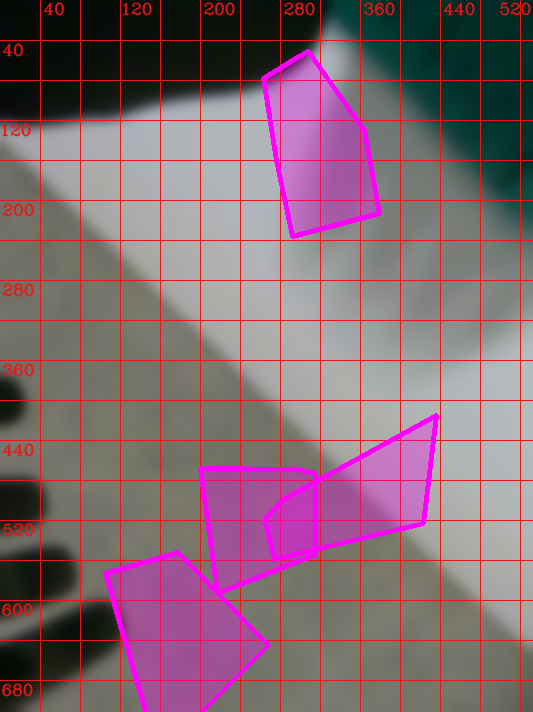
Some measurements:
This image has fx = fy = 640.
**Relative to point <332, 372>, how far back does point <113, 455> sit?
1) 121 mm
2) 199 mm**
1)

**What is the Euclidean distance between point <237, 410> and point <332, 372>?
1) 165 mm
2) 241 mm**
1)

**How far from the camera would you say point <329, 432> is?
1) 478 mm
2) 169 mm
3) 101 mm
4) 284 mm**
1)

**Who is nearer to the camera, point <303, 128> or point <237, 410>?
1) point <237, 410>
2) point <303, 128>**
2)

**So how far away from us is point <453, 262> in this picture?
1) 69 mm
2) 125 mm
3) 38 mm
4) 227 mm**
4)

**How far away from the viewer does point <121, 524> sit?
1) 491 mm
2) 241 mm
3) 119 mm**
1)

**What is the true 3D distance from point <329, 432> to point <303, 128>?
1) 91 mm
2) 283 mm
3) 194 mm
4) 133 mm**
2)

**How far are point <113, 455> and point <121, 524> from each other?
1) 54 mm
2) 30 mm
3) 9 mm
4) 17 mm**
1)

